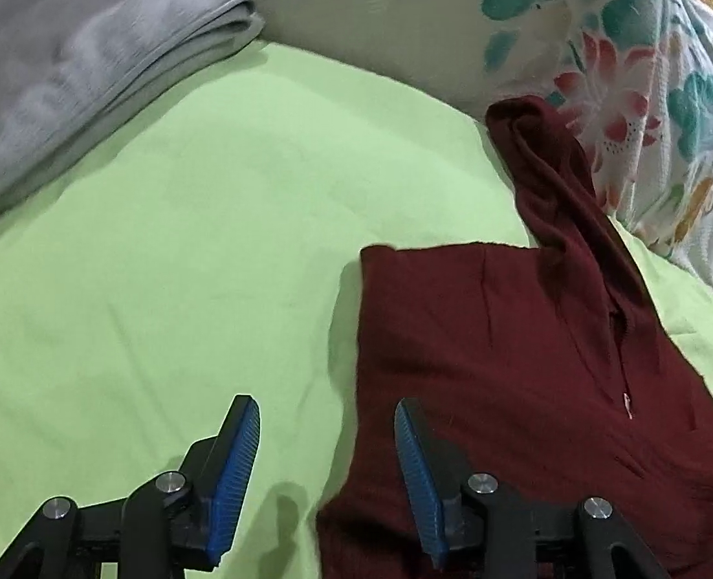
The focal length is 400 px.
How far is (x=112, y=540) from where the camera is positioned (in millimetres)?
57

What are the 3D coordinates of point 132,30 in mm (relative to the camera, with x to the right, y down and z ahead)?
(-167, -203, 226)

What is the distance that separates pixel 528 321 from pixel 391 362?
5.06 inches

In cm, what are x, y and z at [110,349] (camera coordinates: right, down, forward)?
(-11.1, 2.6, 15.6)

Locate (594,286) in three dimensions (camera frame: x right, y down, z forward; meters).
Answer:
(0.199, -0.004, 0.293)

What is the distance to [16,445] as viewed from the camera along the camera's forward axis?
4.37 inches

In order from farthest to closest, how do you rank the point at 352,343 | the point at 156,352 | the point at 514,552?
the point at 352,343 → the point at 156,352 → the point at 514,552

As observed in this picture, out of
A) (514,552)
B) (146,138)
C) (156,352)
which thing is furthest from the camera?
(146,138)

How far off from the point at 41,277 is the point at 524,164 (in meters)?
0.407

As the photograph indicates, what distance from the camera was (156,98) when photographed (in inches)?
10.41

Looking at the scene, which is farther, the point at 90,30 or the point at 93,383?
the point at 90,30

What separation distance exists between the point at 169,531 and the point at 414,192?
0.283 meters

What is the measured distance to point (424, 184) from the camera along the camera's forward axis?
0.314 metres

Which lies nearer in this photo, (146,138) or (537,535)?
(537,535)

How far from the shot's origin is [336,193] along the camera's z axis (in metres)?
0.270

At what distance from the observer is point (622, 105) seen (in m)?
0.359

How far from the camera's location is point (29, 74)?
0.180 m

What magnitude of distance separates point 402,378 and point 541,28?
389 millimetres

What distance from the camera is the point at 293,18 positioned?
354mm

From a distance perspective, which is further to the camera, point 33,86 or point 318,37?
point 318,37

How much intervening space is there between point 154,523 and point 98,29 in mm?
335

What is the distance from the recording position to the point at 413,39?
362 millimetres

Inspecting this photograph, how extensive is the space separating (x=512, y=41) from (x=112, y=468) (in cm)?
47.9
